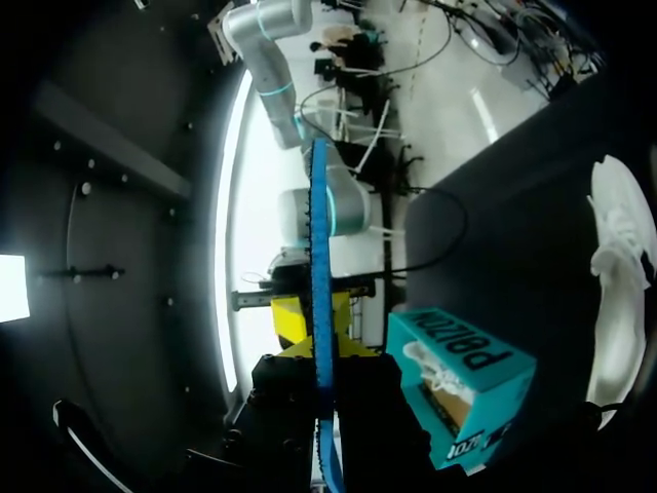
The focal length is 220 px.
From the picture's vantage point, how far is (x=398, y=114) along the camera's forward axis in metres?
2.461

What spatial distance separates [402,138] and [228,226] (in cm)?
282.1

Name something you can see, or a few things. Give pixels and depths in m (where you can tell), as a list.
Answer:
- shoe (621, 278)
- shoebox (462, 394): 0.307 m
- insole (319, 235)

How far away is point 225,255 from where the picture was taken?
306.8 cm

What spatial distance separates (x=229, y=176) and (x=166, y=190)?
1054 mm

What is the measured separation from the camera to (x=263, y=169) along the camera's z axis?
3.109 m

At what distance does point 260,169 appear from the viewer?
310.7 cm

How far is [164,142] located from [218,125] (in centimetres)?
115.3

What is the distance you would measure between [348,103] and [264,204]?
212.9 centimetres

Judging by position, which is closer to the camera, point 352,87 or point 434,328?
point 434,328

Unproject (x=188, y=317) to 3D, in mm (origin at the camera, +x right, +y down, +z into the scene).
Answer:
(-2149, 987, 2676)

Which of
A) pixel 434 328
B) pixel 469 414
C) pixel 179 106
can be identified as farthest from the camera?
pixel 179 106

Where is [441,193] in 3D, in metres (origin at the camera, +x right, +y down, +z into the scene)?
(0.325, -0.172, 0.556)

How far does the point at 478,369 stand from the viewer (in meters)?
0.239

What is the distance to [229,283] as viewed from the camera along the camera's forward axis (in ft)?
10.071

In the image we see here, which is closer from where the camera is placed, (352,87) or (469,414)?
(469,414)

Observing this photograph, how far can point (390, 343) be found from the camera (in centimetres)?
58.4

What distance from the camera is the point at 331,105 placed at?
3.218 m
